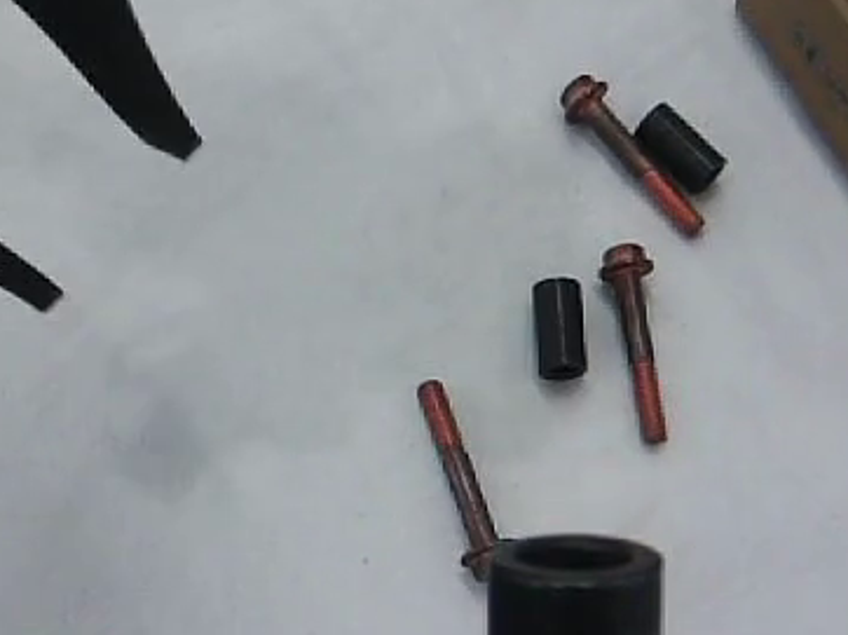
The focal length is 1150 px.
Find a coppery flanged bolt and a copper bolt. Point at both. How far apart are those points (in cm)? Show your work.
Coppery flanged bolt: pixel (626, 263), depth ~ 42.0 cm
Copper bolt: pixel (584, 106), depth ~ 44.0 cm
Offset across the image ~ 6.5 cm
Depth offset = 44.0 - 42.0 = 2.0 cm
Straight-line distance = sqrt(offset across the image**2 + depth offset**2) = sqrt(6.5**2 + 2.0**2) = 6.8 cm
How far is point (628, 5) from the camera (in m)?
0.469
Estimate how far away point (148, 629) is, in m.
0.376
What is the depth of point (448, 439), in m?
0.397
